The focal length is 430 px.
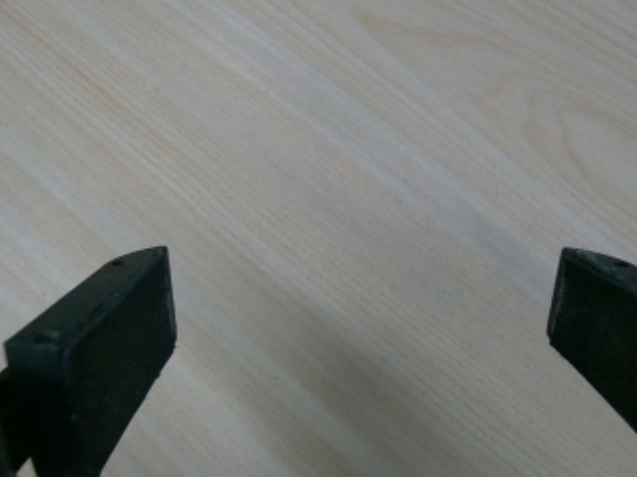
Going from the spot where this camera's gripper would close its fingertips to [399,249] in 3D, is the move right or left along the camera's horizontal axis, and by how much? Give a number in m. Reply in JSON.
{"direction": "right", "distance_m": 0.018}

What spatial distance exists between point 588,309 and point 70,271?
6.03 inches

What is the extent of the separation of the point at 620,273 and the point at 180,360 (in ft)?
0.406

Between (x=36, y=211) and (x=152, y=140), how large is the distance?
4.8 centimetres

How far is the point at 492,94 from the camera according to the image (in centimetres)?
16.9

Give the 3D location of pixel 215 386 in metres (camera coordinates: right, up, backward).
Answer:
(-0.033, -0.048, -0.140)

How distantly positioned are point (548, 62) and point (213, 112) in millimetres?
135

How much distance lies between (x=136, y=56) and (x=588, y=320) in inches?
6.99

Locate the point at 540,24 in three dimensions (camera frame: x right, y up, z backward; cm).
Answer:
(9.3, 8.9, -17.8)

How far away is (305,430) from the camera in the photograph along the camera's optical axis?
0.449ft

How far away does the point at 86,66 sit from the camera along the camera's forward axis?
0.171m

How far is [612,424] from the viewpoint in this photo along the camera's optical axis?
0.137m

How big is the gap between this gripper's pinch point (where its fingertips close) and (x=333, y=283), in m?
0.038

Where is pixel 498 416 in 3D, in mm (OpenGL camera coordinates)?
(58, -57, -138)

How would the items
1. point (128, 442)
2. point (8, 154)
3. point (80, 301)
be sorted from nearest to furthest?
point (80, 301)
point (128, 442)
point (8, 154)

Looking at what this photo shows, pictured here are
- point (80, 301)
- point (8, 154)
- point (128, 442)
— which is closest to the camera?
point (80, 301)

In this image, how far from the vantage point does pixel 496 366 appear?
0.466 feet

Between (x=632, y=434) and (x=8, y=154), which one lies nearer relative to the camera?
(x=632, y=434)

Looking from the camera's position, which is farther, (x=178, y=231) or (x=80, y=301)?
(x=178, y=231)

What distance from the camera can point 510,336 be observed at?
0.474 ft

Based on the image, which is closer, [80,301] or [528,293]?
[80,301]

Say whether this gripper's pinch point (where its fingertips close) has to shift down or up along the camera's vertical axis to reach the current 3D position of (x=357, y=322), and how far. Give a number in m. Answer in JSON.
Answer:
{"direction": "down", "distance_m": 0.022}

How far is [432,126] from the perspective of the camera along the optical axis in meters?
0.165

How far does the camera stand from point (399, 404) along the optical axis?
139mm

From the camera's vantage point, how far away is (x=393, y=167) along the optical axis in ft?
0.526

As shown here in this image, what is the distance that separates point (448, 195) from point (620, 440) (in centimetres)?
9.6

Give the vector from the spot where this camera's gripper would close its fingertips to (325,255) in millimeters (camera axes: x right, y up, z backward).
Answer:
(-8, 1, -39)
